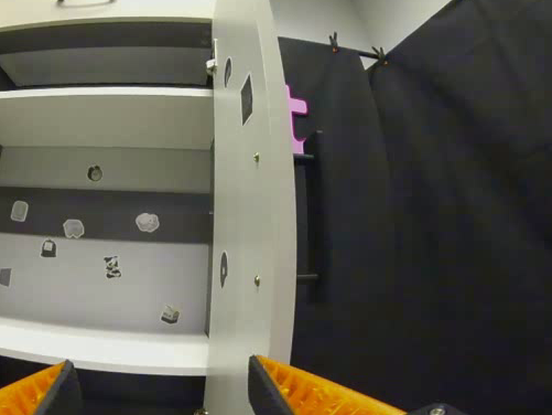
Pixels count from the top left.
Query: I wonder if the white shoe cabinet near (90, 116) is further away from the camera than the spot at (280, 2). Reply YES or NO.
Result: NO
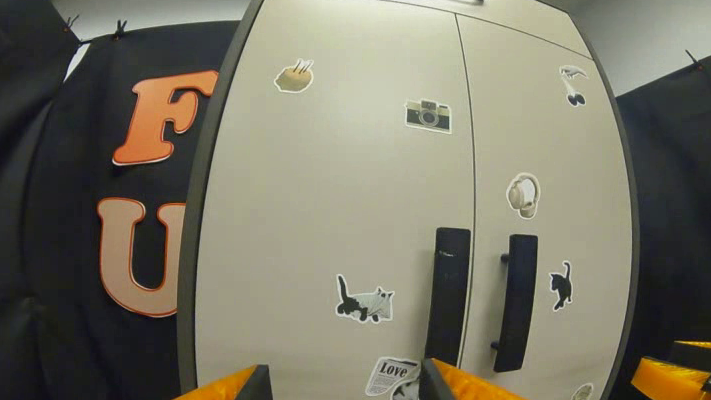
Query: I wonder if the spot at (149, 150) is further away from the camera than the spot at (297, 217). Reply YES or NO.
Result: YES
